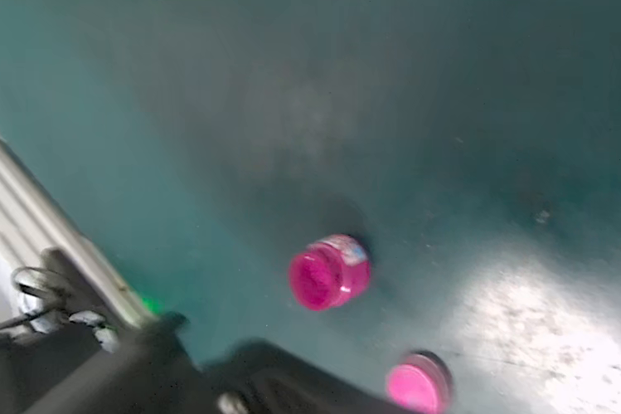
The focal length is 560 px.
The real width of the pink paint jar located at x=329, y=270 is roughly 4.3 centimeters.
